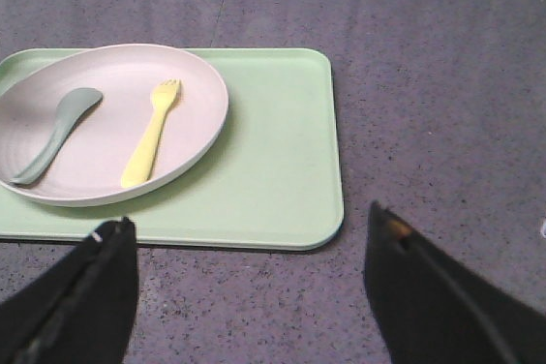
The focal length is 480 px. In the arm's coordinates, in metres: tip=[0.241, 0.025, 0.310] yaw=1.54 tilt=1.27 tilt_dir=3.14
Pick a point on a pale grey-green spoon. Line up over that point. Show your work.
Pale grey-green spoon: at (52, 136)
Going straight down, the gripper lands: below the image
Offset right in the image ~ -0.195 m
Offset up in the image ~ 0.270 m
Image right, in the arm's axes = (cos(yaw), sin(yaw)) = (cos(1.54), sin(1.54)) = (0.031, 1.000)
Image up, in the arm's axes = (-sin(yaw), cos(yaw)) = (-1.000, 0.031)
Move = offset right * image right + offset up * image up = -0.195 * (0.031, 1.000) + 0.270 * (-1.000, 0.031) = (-0.276, -0.187) m
New position = tip + move = (0.241, 0.025) + (-0.276, -0.187) = (-0.035, -0.162) m
Length of the move = sqrt((-0.276)**2 + (-0.187)**2) = 0.333 m
Lined up to begin with (within 0.02 m)? 0.333 >= 0.02, so no
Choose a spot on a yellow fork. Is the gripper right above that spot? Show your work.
Yellow fork: at (152, 136)
Going straight down, the gripper lands: below the image
Offset right in the image ~ -0.103 m
Offset up in the image ~ 0.271 m
Image right, in the arm's axes = (cos(yaw), sin(yaw)) = (cos(1.54), sin(1.54)) = (0.031, 1.000)
Image up, in the arm's axes = (-sin(yaw), cos(yaw)) = (-1.000, 0.031)
Move = offset right * image right + offset up * image up = -0.103 * (0.031, 1.000) + 0.271 * (-1.000, 0.031) = (-0.274, -0.095) m
New position = tip + move = (0.241, 0.025) + (-0.274, -0.095) = (-0.033, -0.070) m
Length of the move = sqrt((-0.274)**2 + (-0.095)**2) = 0.290 m
Lined up (within 0.02 m)? 0.290 >= 0.02, so no
